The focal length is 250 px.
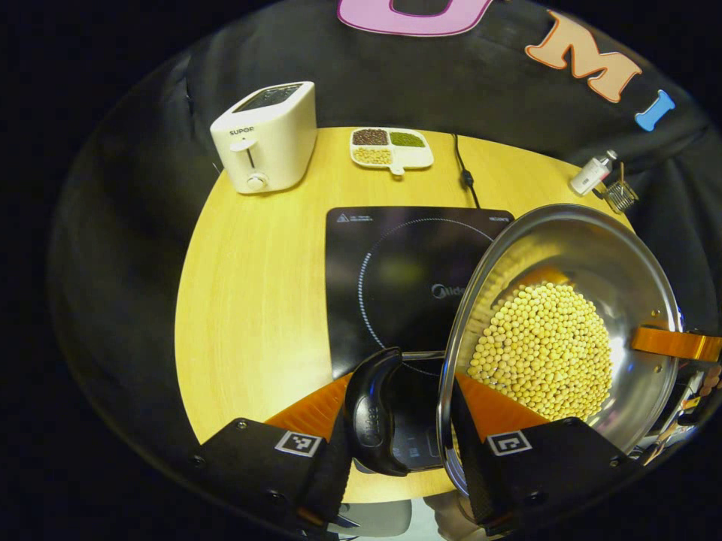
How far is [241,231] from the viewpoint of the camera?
0.231m

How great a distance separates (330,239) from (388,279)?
0.069 metres

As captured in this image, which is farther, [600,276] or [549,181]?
[549,181]

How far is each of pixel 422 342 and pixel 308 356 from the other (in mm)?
94

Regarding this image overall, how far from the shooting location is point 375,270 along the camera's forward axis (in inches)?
8.21

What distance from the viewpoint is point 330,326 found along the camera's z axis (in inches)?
7.42

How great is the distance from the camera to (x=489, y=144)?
329 millimetres

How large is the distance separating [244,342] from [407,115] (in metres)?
0.392

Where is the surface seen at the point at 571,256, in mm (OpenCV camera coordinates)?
(186, -16, 153)

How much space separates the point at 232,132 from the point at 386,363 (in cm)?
24.4

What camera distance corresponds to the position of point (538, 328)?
0.488 feet

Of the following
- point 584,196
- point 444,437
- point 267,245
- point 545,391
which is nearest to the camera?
point 444,437

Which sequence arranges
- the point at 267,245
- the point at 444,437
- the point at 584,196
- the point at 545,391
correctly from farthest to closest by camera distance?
the point at 584,196, the point at 267,245, the point at 545,391, the point at 444,437

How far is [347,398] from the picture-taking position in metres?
0.099

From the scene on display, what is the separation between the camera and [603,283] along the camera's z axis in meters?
0.143

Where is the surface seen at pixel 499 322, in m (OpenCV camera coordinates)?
(0.104, 0.046, 0.157)

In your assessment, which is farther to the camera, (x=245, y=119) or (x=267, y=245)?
(x=267, y=245)

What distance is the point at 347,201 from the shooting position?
24.9 centimetres

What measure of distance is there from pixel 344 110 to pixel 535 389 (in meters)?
0.439

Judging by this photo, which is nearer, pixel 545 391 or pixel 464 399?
pixel 464 399

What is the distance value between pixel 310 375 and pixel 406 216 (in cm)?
18.9

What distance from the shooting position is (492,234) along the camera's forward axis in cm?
22.5

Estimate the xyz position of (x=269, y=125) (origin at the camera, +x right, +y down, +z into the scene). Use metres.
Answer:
(-0.089, -0.145, 0.168)
